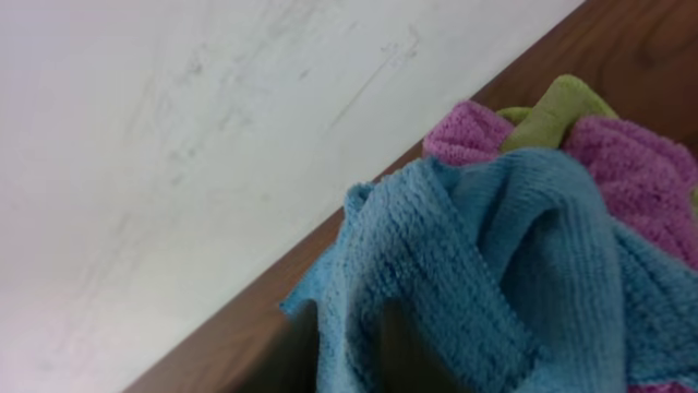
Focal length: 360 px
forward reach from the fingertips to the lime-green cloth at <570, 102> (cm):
11
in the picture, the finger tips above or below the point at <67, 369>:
above
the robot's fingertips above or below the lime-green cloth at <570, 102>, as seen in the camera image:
below
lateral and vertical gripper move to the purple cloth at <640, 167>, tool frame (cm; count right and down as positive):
[12, -2]
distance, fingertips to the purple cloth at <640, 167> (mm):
140
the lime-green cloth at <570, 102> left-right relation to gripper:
right
